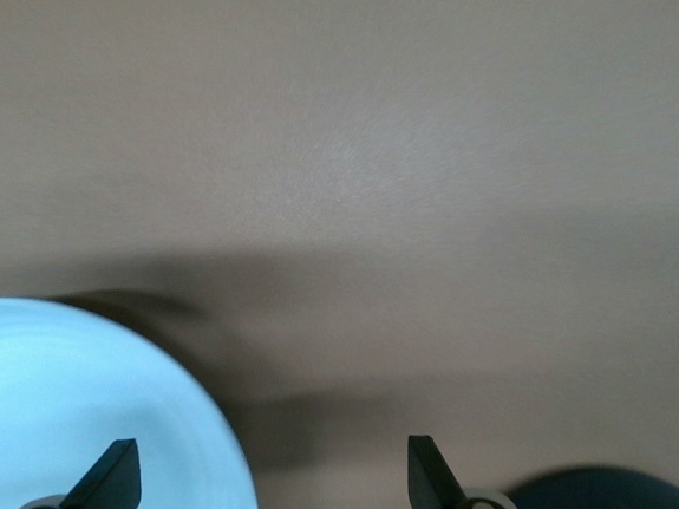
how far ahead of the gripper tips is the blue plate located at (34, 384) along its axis Still 53 mm.
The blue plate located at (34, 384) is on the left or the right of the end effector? Left, no doubt.
